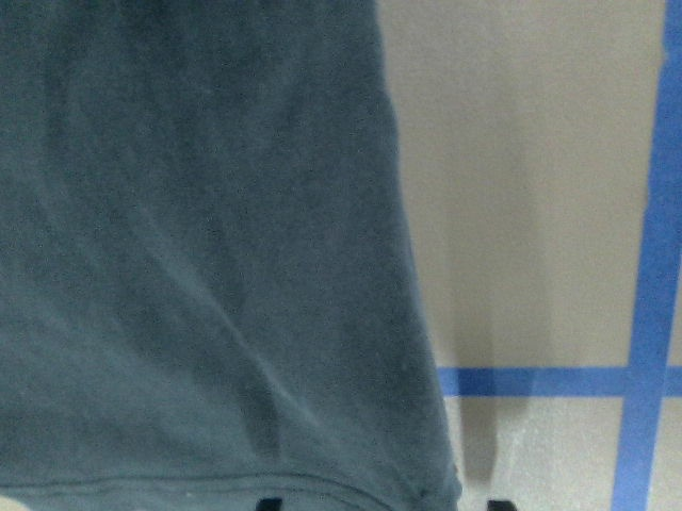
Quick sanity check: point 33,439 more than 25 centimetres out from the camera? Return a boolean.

false

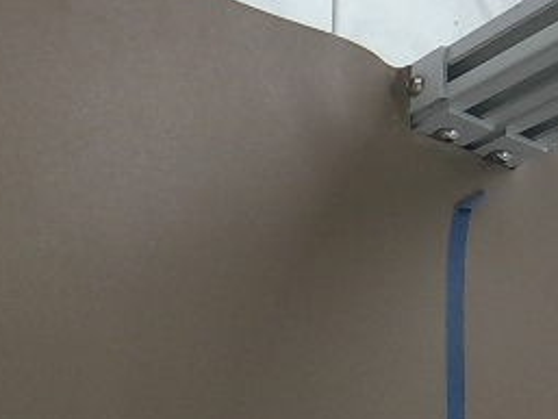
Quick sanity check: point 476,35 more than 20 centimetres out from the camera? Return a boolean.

true

